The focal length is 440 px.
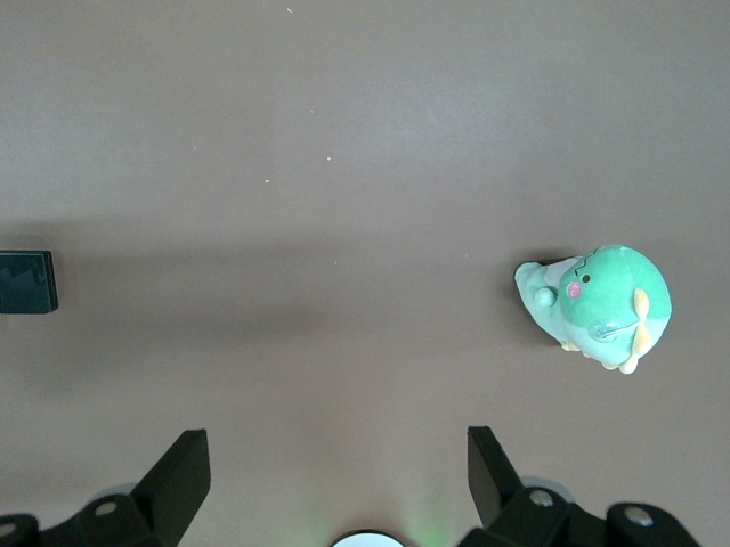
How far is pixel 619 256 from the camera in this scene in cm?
43.4

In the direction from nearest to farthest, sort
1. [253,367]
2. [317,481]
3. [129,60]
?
[129,60]
[253,367]
[317,481]

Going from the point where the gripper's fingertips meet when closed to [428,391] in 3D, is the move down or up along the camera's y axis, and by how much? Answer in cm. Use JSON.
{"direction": "down", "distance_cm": 10.7}

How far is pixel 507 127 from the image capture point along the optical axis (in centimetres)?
55.2

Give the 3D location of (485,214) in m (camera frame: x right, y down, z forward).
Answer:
(0.154, -0.079, 0.577)

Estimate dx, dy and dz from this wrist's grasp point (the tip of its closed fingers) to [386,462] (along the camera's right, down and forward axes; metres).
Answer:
(0.038, 0.220, 0.495)

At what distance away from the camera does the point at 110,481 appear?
659 mm

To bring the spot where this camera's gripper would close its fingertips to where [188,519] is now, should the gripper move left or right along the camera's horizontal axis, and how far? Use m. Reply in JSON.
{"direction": "left", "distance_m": 0.043}

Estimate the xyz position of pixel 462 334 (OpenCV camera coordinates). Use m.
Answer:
(0.132, 0.082, 0.614)

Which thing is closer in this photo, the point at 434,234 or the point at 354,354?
the point at 434,234

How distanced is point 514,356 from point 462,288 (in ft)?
0.417

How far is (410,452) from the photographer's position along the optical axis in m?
0.656

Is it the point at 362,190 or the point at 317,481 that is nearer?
the point at 362,190

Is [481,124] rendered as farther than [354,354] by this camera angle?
No

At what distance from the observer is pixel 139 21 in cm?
51.7

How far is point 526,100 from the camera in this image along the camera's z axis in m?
0.545

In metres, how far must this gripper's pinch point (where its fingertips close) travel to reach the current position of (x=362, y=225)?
0.432

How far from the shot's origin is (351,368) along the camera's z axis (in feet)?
2.044

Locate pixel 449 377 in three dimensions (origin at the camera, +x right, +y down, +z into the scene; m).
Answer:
(0.117, 0.146, 0.629)

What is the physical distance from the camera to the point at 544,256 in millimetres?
591

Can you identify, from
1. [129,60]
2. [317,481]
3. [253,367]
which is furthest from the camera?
[317,481]

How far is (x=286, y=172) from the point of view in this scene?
56.0cm

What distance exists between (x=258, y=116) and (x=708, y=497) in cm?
87.0

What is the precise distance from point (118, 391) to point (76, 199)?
0.889ft

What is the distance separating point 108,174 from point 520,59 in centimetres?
53.3

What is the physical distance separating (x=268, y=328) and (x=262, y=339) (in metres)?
0.017

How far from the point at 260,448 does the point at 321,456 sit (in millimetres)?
90
